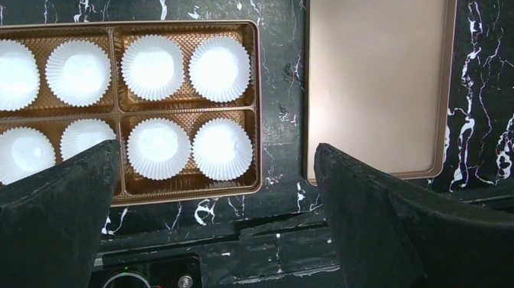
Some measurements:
To blur out the part of the brown tray seen at (120, 109) for privacy, which half of the image should I blur, left or right? -> Left.
If you stood behind the camera looking the way it points, which hand would be on the side of the brown tray seen at (120, 109): right or left? -> Left.
